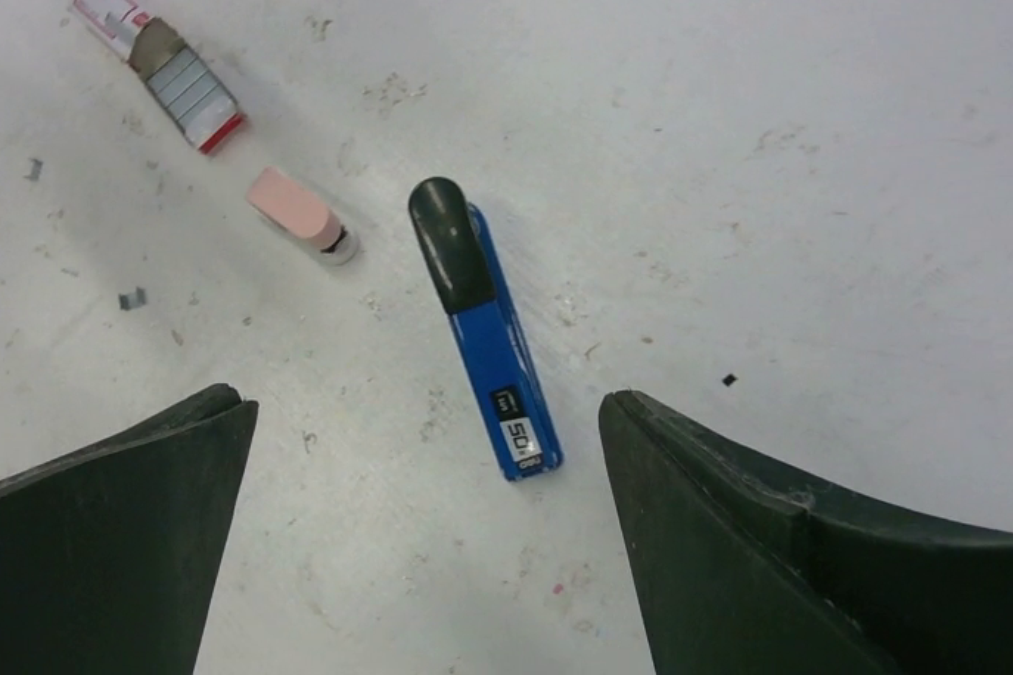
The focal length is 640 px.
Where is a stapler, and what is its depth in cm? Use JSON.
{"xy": [485, 323], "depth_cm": 29.4}
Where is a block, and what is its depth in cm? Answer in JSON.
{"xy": [294, 211], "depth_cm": 34.3}
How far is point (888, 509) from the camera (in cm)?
7.7
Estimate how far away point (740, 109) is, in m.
0.339
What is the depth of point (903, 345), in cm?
30.4
